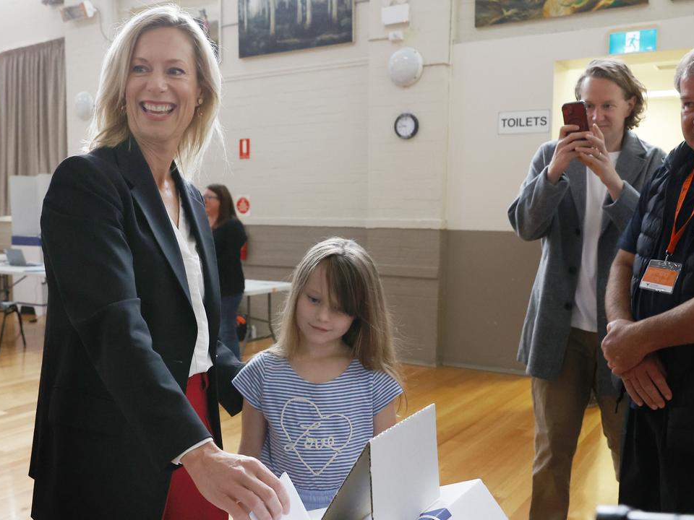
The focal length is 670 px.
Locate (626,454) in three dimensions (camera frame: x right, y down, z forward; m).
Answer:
(0.74, 0.51, 1.80)

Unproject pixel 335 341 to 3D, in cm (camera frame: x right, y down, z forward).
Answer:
(-3, 22, 177)

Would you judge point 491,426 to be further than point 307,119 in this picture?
No

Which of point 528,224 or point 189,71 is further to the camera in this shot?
point 528,224

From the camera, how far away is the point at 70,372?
1128 millimetres

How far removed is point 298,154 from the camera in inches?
271

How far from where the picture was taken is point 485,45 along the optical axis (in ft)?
18.6

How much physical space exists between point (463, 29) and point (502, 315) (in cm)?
248

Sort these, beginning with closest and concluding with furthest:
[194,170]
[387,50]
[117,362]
[117,362] → [194,170] → [387,50]

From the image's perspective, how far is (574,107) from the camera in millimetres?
2295

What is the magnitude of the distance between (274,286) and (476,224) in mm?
1864

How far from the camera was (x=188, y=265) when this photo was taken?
1285mm

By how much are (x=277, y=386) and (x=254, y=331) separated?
5530 mm

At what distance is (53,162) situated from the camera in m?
8.83

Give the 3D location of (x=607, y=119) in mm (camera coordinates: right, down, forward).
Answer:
(919, -497, 2410)

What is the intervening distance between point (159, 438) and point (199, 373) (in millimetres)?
436

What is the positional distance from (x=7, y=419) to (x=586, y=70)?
4.02 metres

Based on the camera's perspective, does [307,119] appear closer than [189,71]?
No

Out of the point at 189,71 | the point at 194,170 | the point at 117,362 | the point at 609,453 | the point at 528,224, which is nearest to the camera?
the point at 117,362

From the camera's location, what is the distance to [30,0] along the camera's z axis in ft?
28.9

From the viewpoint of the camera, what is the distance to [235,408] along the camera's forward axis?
4.96ft

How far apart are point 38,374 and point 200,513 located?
4744 mm

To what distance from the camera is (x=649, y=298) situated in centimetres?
175
